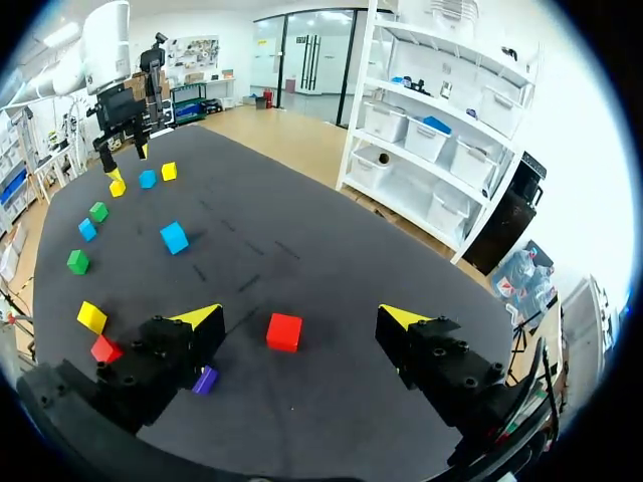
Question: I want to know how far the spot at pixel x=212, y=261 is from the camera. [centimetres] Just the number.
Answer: 27.0

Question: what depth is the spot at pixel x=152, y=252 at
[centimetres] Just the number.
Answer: 26.1

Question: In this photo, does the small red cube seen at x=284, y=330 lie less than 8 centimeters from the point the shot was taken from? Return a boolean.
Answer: false

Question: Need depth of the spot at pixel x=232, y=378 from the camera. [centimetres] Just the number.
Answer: 16.9

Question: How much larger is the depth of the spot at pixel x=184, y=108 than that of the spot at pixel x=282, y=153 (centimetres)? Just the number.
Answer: 34.4

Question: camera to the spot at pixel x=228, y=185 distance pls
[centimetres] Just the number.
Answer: 39.9

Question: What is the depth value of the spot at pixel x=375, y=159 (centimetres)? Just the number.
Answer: 140.3

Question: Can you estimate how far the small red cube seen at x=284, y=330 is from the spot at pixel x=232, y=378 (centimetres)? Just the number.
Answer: 7.8

